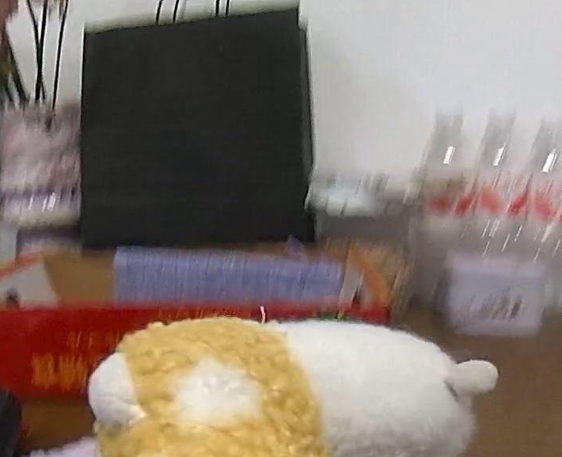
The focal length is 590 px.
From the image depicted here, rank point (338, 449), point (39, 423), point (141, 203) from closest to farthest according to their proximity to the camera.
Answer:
point (338, 449), point (39, 423), point (141, 203)

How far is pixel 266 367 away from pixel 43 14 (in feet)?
1.916

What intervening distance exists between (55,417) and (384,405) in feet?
0.902

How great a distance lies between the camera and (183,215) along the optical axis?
2.032ft

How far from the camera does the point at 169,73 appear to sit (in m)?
0.610

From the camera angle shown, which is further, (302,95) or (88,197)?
(88,197)

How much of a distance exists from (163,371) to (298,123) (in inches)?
18.82

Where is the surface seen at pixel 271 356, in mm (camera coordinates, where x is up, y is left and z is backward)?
(-30, 2, -136)

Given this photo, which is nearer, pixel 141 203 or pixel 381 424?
pixel 381 424

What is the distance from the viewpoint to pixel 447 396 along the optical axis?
0.493 feet

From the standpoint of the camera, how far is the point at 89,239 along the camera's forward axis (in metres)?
0.640

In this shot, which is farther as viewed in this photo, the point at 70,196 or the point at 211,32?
the point at 70,196

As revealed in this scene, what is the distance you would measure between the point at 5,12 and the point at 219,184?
11.99 inches

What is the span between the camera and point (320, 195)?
597 millimetres

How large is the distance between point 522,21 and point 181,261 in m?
0.532

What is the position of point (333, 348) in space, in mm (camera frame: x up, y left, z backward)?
(-30, -13, -145)

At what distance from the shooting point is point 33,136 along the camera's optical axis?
2.061 ft

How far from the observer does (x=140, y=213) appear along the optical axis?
0.628 meters

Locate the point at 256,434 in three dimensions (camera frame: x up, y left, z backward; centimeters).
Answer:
(-4.3, 0.5, -11.7)

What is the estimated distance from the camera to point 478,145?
664mm

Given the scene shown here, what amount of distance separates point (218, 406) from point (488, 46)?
64.8 centimetres

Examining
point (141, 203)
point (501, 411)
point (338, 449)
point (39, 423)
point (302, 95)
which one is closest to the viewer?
point (338, 449)

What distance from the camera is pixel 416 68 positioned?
0.671m
